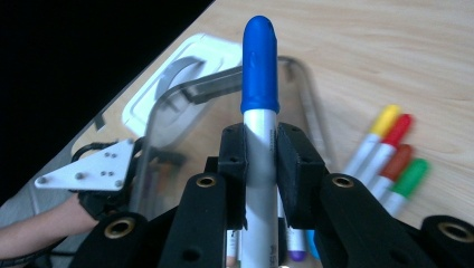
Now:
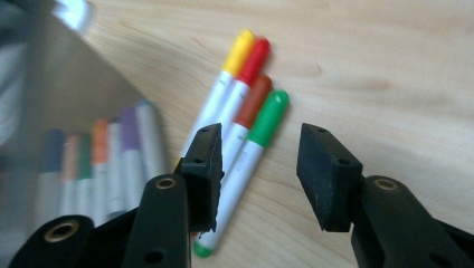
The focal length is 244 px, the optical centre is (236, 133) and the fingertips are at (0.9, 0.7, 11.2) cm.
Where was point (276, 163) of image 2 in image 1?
[412, 214]
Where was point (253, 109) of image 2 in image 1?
[397, 168]
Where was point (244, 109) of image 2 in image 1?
[390, 166]
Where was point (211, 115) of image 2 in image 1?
[358, 165]
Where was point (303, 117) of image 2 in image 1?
[439, 185]
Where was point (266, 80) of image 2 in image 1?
[409, 148]
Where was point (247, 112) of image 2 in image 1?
[393, 168]
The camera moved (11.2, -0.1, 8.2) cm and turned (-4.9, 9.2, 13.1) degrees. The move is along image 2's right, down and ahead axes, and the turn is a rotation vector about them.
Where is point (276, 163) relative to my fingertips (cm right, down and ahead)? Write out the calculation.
In image 1: (412, 214)
Lens distortion: small
Corrected for the turn = (412, 214) rotated by (4.9, -9.2, -13.1) degrees = (366, 152)
Shift in x = 366 - 276 = 90 px
Pixels from centre = 366 - 236 = 130 px
Depth = (focal length * move right - pixels from centre * move ahead) / shift = (244 * 11.2 - 130 * 8.2) / 90 = (2732.8 - 1066) / 90 = 1666.8 / 90 = 18.5 cm
Right of the camera = (x - centre x) * depth / focal length = (276 - 236) * 18.5 / 244 = 3.0 cm
Down from the camera = (y - centre y) * depth / focal length = (163 - 133) * 18.5 / 244 = 2.3 cm
Offset = (right, down, depth) - fingertips = (3.0, 2.3, 18.5) - (0.9, 0.7, 11.2) = (2.1, 1.6, 7.3) cm
Between the fingers? no
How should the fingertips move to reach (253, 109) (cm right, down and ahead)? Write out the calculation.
In image 1: (397, 168)
Lens distortion: small
Corrected for the turn = (397, 168) rotated by (4.9, -9.2, -13.1) degrees = (347, 115)
Shift in x = 347 - 253 = 94 px
Pixels from centre = 347 - 236 = 111 px
Depth = (focal length * move right - pixels from centre * move ahead) / shift = (244 * 11.2 - 111 * 8.2) / 94 = (2732.8 - 910.2) / 94 = 1822.6 / 94 = 19.4 cm
Right of the camera = (x - centre x) * depth / focal length = (253 - 236) * 19.4 / 244 = 1.4 cm
Down from the camera = (y - centre y) * depth / focal length = (109 - 133) * 19.4 / 244 = -1.9 cm
Offset = (right, down, depth) - fingertips = (1.4, -1.9, 19.4) - (0.9, 0.7, 11.2) = (0.5, -2.6, 8.2) cm
Between the fingers? no
